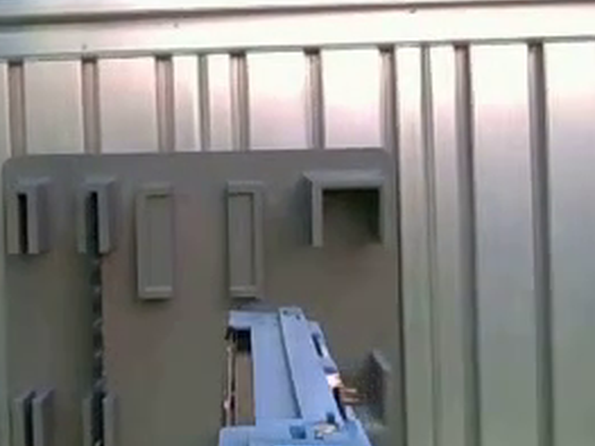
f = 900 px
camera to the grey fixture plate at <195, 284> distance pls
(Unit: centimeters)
Maybe 47 centimetres.
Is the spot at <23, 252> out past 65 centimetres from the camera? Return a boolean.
false
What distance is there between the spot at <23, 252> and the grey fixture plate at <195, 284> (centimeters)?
About 9 centimetres.
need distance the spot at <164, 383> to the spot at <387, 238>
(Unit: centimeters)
Approximately 14 centimetres.
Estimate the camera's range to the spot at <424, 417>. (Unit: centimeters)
Close to 50 centimetres.
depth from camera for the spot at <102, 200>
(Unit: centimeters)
It's 44 centimetres away.
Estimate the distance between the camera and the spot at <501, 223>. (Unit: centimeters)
That's 49 centimetres.
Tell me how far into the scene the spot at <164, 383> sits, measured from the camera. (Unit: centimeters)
Depth: 48 centimetres.
